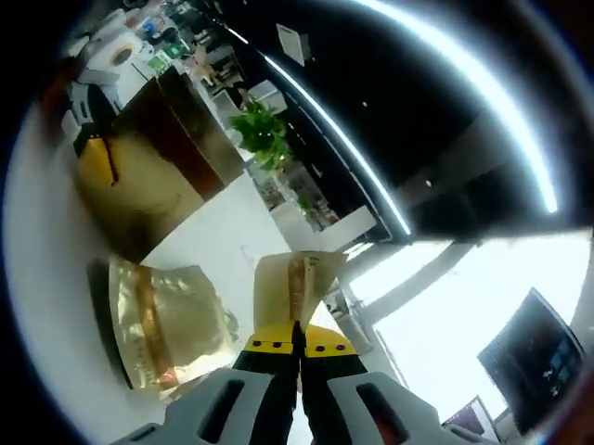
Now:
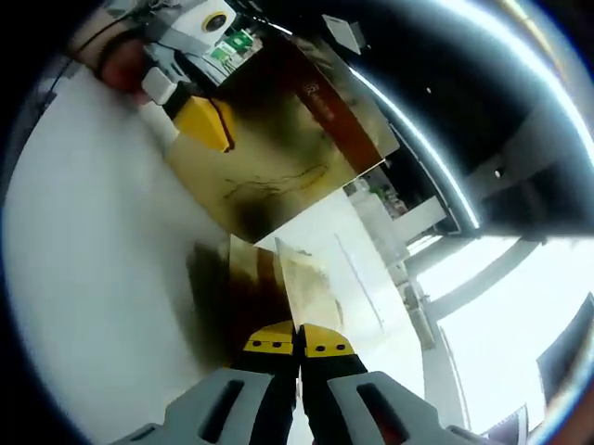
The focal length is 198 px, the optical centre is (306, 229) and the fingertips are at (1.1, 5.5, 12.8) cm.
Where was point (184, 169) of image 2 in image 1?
[88, 196]
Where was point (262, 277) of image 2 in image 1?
[139, 294]
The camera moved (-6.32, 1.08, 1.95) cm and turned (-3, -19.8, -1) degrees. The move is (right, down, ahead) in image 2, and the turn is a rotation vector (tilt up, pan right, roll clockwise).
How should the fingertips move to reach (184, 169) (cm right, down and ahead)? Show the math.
Same point in image 1: (88, 196)
Lens distortion: too large to triangulate
Estimated depth ≈ 14.4 cm
Right of the camera ≈ -10.8 cm
Down from the camera ≈ -5.3 cm
Offset = (right, down, depth) - fingertips = (-10.8, -5.3, 14.4) - (1.1, 5.5, 12.8) = (-11.9, -10.8, 1.6) cm
Is that point where the fingertips would close? no
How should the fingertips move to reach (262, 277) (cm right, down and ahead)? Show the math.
Same point in image 1: (139, 294)
Lens distortion: too large to triangulate
Estimated depth ≈ 14.7 cm
Right of the camera ≈ -3.4 cm
Down from the camera ≈ 3.8 cm
Offset = (right, down, depth) - fingertips = (-3.4, 3.8, 14.7) - (1.1, 5.5, 12.8) = (-4.5, -1.7, 1.9) cm
Is that point where the fingertips would close? no
